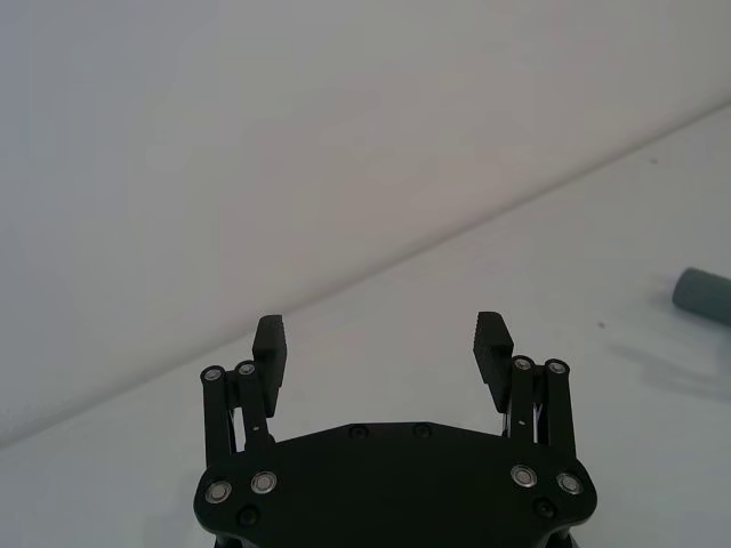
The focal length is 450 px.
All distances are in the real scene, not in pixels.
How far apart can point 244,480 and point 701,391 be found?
27.5cm

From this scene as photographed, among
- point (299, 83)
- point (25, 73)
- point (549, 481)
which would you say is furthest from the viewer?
point (299, 83)

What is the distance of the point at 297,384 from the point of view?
0.343m

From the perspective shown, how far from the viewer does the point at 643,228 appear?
0.397 m

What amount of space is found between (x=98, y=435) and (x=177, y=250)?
155 mm

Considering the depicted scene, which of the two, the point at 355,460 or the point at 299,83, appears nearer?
the point at 355,460

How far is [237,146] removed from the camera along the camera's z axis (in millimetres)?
337

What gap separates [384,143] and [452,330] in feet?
0.574

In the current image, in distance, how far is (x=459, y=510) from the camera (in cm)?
9.4

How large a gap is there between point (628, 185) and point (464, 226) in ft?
0.564

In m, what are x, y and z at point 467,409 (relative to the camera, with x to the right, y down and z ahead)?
(0.066, 0.086, 0.288)

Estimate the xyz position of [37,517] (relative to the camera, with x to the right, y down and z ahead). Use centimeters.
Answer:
(-21.7, 16.0, 29.5)

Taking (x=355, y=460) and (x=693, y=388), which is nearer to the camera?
(x=355, y=460)

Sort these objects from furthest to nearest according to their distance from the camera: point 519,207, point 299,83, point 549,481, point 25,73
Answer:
point 519,207 → point 299,83 → point 25,73 → point 549,481

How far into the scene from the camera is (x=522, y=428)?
0.128m

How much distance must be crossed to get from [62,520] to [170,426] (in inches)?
3.31

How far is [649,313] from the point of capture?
318 mm

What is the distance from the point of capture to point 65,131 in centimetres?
27.8

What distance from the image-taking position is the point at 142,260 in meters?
0.341

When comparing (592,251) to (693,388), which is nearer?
(693,388)

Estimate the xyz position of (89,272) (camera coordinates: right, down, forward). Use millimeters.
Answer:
(-200, -3, 325)

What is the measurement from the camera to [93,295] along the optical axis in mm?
334

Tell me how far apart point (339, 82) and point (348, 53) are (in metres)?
0.023
